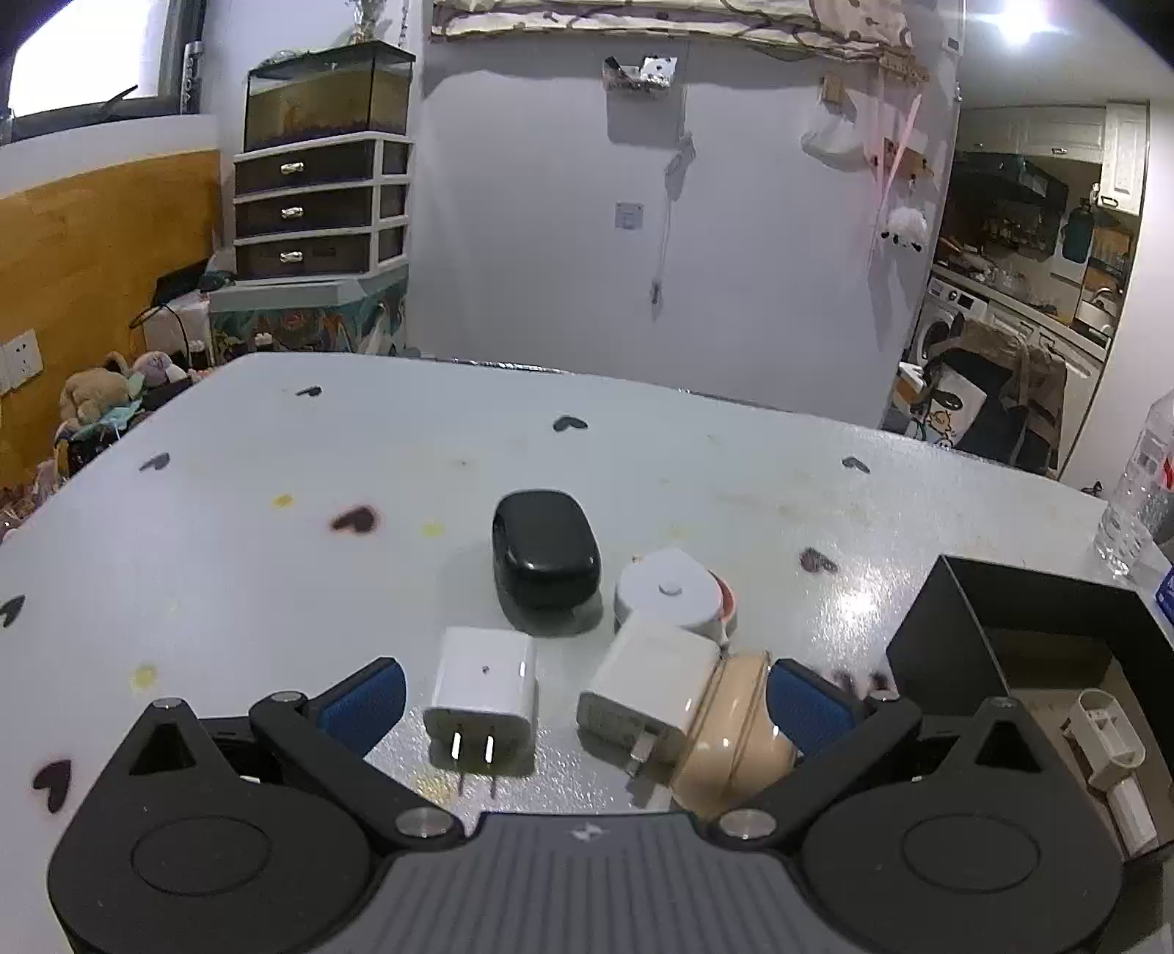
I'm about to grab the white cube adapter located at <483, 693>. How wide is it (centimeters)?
~3.8 centimeters
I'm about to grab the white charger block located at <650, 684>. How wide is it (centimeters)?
~4.2 centimeters
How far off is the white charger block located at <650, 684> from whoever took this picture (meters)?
~0.207 meters
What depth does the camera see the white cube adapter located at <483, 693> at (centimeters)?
~19.7 centimeters
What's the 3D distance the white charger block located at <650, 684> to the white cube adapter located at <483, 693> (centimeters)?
~6.4 centimeters
